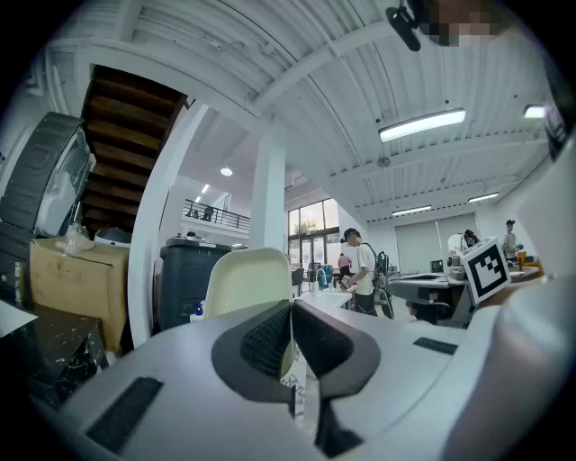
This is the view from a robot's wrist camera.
The surface at (165, 200) sits 1.45 m from the camera.
Along the camera's viewing axis, the surface at (216, 125) is 3.18 m out.
From where the picture was taken, the surface at (277, 114) is about 1.37 m away.
Along the camera's viewing axis, the surface at (333, 198) is 2.95 m out.
Relative to the camera, the surface at (214, 176) is deeper than the surface at (373, 116) by 4.21 m.
The camera is separated from the surface at (409, 245) by 4.08 m.
